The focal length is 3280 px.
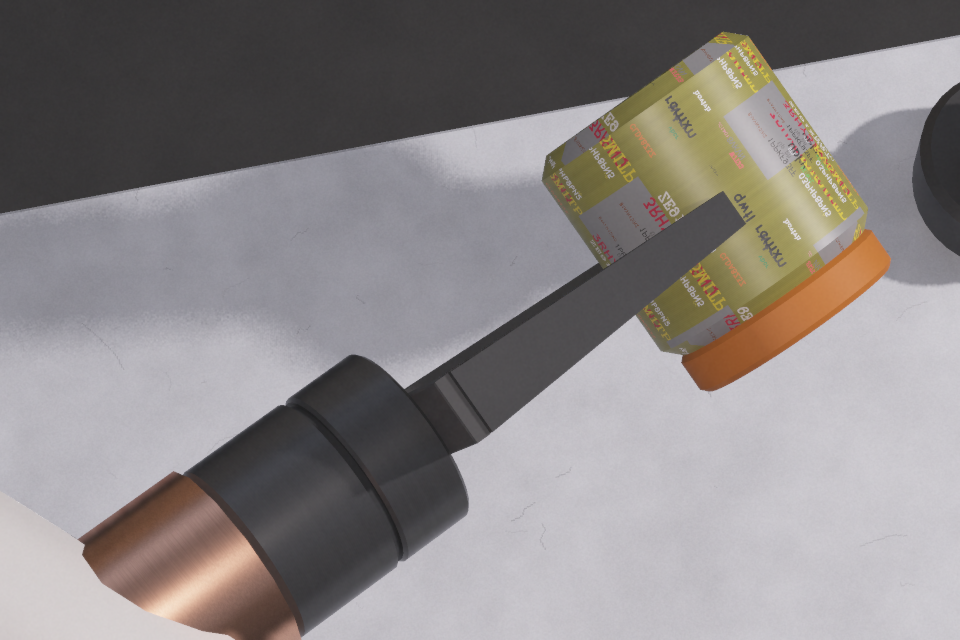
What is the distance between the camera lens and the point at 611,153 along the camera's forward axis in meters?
1.048

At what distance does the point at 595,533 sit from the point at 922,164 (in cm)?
19.9

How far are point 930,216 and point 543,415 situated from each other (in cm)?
17.7

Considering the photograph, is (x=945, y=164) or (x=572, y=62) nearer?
(x=945, y=164)

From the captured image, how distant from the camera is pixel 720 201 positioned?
40.87 inches

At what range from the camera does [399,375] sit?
131.7 centimetres

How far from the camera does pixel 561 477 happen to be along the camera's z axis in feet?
4.262

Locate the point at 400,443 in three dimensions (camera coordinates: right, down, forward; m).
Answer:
(-0.025, 0.038, 1.014)

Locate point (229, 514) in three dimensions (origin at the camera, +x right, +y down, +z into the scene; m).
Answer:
(-0.077, 0.059, 1.002)

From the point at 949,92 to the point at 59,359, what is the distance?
1.232ft

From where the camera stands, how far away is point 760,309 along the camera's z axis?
41.39 inches

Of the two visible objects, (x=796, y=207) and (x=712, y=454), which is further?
(x=712, y=454)

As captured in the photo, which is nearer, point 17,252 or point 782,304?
point 782,304

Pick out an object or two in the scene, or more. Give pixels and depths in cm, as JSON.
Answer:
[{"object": "jar", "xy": [766, 179], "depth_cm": 104.8}]

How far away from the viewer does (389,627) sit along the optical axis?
127.5cm

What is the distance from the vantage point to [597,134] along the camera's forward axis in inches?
41.36

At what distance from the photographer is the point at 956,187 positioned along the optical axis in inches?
51.57

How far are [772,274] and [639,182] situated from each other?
0.052m
